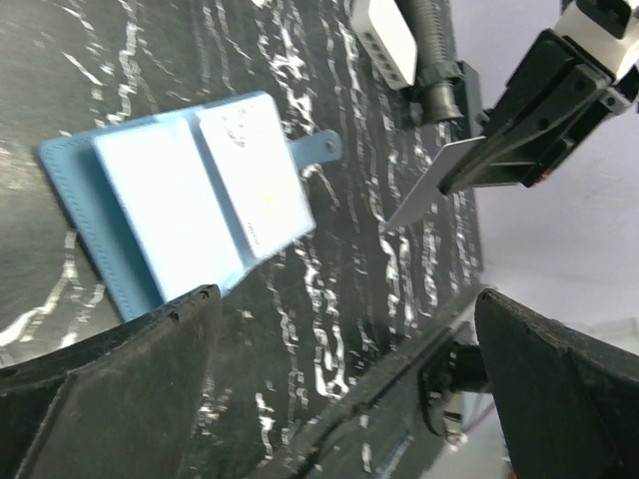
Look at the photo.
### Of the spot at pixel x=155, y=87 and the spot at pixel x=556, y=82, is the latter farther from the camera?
yes

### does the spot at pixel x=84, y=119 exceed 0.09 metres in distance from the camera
yes

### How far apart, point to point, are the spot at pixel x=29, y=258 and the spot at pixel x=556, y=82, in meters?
approx. 0.323 metres

